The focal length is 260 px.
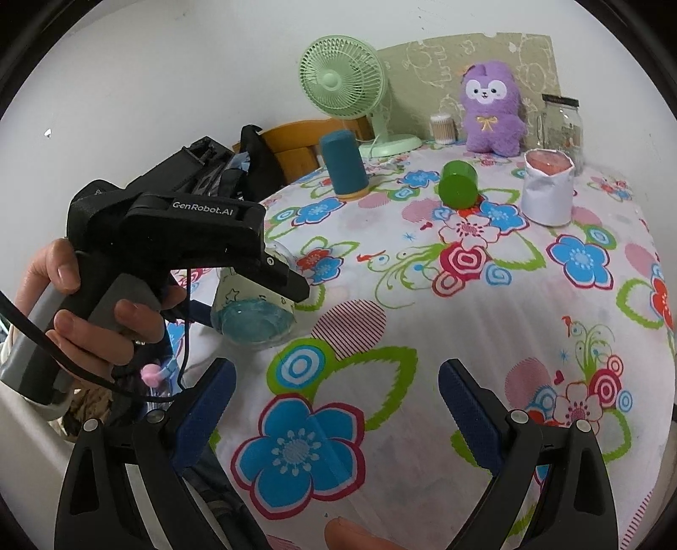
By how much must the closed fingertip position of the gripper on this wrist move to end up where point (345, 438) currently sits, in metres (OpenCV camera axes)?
(0.004, 0.053, 0.009)

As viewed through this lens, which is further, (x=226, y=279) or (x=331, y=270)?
(x=331, y=270)

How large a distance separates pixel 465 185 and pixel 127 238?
321 millimetres

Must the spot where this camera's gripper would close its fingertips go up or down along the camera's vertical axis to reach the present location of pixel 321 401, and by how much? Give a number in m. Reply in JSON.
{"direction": "down", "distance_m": 0.038}

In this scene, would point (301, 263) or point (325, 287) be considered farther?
point (301, 263)

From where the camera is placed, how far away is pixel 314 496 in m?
0.11

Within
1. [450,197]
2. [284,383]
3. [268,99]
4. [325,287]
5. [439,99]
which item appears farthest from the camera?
[268,99]

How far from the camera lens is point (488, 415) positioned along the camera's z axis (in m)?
0.07

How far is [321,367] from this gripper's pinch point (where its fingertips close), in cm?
5.9

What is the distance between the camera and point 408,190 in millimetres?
361

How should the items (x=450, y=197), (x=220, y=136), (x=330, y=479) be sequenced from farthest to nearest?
(x=220, y=136) → (x=450, y=197) → (x=330, y=479)

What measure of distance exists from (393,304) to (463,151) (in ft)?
1.51

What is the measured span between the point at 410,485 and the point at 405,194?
35.2 centimetres

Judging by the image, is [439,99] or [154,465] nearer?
[154,465]

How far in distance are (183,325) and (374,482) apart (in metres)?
0.27

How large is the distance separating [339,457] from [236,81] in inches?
55.54

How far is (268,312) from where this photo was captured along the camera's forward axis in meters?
0.18

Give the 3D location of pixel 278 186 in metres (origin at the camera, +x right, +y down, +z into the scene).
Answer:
(-0.272, -0.478, 1.123)

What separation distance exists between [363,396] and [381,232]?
196mm

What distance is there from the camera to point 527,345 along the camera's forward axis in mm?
139

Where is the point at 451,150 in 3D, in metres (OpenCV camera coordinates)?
(0.251, -0.304, 0.474)

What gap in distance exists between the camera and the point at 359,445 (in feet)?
0.43

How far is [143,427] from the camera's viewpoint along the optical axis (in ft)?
0.18

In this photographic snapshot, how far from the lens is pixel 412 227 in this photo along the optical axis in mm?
284

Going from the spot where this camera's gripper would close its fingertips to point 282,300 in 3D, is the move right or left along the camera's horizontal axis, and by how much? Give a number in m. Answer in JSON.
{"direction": "left", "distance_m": 0.040}

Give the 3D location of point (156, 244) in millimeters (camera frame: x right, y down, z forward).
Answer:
(-102, -25, 120)

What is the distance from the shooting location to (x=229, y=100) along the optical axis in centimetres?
100.9
